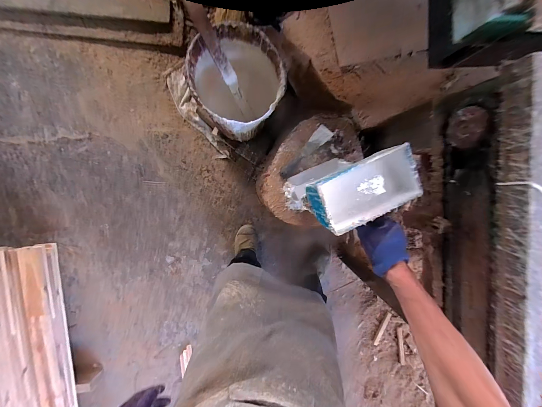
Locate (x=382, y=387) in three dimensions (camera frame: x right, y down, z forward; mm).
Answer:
(611, 1012, 1301)

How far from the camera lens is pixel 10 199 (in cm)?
106.6

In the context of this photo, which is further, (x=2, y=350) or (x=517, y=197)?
(x=2, y=350)

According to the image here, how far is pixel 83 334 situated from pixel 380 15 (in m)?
2.158

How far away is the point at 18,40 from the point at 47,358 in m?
1.392

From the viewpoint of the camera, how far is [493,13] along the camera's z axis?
1.214 feet

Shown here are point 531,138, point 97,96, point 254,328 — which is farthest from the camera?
point 97,96

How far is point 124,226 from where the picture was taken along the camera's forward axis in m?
1.124

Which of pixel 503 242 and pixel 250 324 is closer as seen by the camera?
pixel 503 242

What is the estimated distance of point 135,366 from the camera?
1204 millimetres

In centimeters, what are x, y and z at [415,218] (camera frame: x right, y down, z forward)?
(32.0, 3.3, 52.5)

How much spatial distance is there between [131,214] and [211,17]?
39.35 inches

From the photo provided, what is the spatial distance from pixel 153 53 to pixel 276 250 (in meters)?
1.100

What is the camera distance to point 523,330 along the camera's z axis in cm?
34.5

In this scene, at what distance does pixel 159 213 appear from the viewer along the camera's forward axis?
44.41 inches

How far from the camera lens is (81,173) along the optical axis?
1.084 m

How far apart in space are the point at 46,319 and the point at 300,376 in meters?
1.082

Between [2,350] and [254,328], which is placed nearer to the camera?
[254,328]

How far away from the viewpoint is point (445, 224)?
0.448 meters

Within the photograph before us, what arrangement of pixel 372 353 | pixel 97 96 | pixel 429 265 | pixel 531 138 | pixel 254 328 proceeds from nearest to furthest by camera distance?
pixel 531 138 < pixel 429 265 < pixel 254 328 < pixel 97 96 < pixel 372 353

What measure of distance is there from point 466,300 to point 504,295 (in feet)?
0.422

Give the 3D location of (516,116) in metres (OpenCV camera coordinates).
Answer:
(0.347, -0.123, 0.335)

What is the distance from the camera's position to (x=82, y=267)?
1.131 metres
